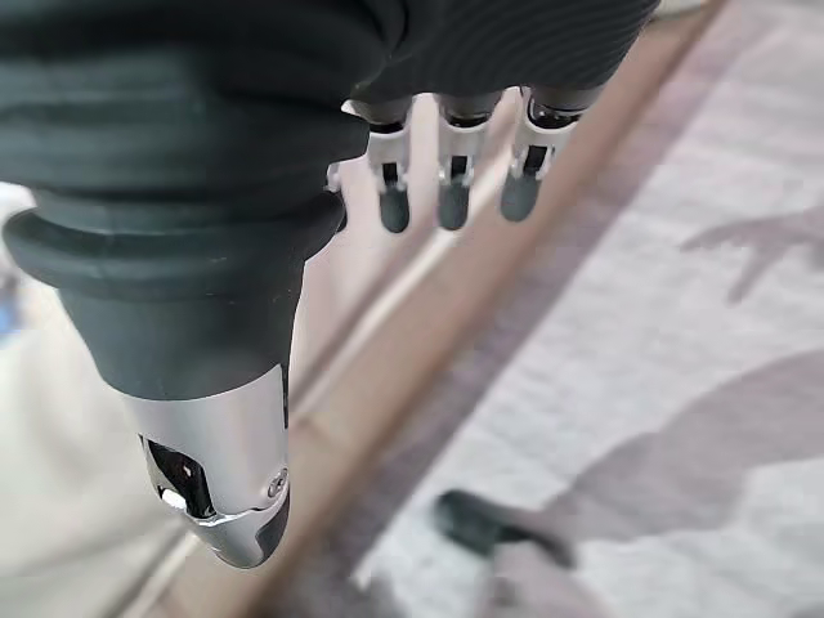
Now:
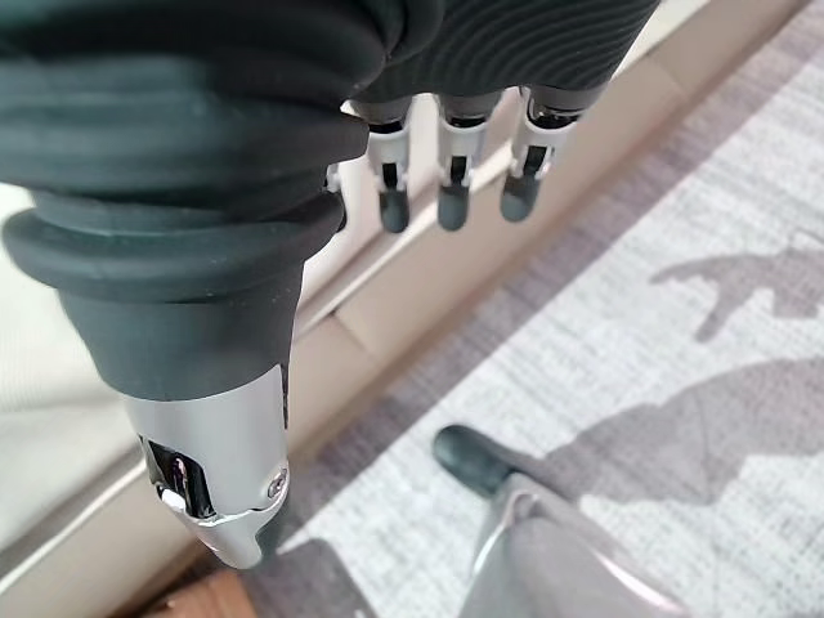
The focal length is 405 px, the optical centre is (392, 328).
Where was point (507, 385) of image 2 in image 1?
[492, 441]
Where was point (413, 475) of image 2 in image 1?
[417, 550]
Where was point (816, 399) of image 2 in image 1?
[789, 404]
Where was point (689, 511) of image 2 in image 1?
[692, 539]
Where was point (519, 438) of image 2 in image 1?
[514, 493]
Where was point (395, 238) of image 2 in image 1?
[349, 339]
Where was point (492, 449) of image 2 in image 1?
[487, 513]
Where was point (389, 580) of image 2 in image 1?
out of view
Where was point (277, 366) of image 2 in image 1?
on the gripper
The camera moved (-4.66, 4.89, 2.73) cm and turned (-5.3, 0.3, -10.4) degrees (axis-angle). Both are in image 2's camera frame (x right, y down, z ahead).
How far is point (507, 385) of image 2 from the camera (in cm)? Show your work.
In image 1: (492, 441)
Lens distortion: small
Without the rotation = (492, 441) rotated by (5.3, -0.3, 10.4) degrees = (469, 417)
Shift in x = 469 - 507 = -38 px
Pixels from centre = 469 - 392 = 77 px
Depth = (focal length · move right - pixels from centre · move ahead) / shift = (405 · (-4.66) - 77 · 2.73) / (-38) = (-1887.3 - 210.21) / (-38) = -2097.51 / (-38) = 55.2 cm
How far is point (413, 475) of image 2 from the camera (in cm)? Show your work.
In image 1: (417, 550)
Lens distortion: small
Without the rotation = (417, 550) rotated by (5.3, -0.3, 10.4) degrees = (378, 504)
Shift in x = 378 - 413 = -35 px
Pixels from centre = 378 - 392 = -14 px
Depth = (focal length · move right - pixels from centre · move ahead) / shift = (405 · (-4.66) - (-14) · 2.73) / (-35) = (-1887.3 - (-38.22)) / (-35) = -1849.08 / (-35) = 52.8 cm
